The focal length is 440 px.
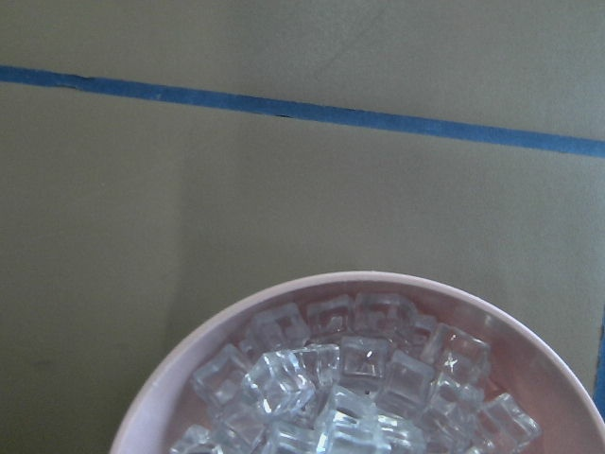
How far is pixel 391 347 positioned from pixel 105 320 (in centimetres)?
17.3

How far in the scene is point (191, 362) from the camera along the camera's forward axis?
0.628 ft

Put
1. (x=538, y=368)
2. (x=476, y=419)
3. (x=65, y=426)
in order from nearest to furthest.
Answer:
1. (x=538, y=368)
2. (x=476, y=419)
3. (x=65, y=426)

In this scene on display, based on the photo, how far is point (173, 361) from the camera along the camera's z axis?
0.543ft

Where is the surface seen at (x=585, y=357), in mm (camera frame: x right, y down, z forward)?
(170, 80, 263)

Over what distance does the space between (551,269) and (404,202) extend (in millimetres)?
98

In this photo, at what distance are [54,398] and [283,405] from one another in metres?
0.159

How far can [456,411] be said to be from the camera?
0.207 meters

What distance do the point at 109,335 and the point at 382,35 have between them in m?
0.248

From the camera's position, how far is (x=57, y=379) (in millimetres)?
266

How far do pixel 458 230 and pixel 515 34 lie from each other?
12.5 cm

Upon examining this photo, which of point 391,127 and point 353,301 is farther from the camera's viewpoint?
point 391,127

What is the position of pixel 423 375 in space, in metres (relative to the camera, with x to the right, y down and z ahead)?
(0.057, 0.071, 0.208)

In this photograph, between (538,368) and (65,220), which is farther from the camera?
(65,220)

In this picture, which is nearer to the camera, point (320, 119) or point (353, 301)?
point (353, 301)

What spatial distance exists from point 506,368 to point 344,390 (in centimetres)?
7.5

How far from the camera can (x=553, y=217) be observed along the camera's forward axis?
0.265 m

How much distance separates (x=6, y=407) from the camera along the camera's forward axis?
266 mm

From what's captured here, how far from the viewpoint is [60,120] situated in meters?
0.269

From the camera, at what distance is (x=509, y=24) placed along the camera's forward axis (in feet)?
0.877

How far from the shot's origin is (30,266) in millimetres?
268

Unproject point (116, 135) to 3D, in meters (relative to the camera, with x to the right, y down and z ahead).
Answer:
(-0.115, -0.055, 0.268)

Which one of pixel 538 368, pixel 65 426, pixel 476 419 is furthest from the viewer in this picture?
pixel 65 426
